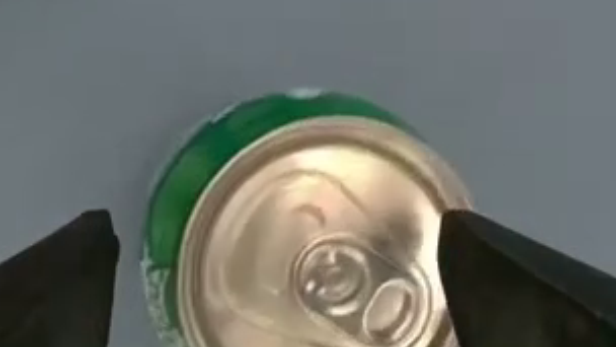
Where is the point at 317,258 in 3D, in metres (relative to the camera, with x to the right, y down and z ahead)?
(0.001, 0.014, 0.115)

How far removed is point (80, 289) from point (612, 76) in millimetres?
237

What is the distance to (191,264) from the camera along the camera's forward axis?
10.9cm

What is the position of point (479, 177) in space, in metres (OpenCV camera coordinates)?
(0.061, 0.001, 0.251)

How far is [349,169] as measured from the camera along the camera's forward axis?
0.116m

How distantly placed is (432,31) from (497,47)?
2.6cm

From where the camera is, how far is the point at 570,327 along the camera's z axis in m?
0.078

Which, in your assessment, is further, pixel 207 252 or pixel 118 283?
pixel 118 283

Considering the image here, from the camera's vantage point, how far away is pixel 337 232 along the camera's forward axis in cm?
11.6

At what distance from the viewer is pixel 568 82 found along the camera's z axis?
0.259m

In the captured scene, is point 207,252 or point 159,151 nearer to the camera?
point 207,252

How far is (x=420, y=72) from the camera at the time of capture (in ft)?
0.794

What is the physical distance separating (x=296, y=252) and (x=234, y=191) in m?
0.015

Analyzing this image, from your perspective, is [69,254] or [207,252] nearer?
[69,254]

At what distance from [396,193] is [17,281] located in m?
0.066

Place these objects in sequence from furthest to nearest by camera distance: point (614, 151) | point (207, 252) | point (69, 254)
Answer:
point (614, 151) → point (207, 252) → point (69, 254)

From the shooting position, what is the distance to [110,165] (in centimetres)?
21.1

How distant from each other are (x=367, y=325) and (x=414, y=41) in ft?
0.478

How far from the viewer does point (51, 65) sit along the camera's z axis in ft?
0.667

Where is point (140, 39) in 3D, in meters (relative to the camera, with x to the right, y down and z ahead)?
(-0.056, -0.045, 0.212)

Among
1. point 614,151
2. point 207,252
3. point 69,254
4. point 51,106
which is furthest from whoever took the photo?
point 614,151

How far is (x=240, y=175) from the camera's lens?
0.110 metres
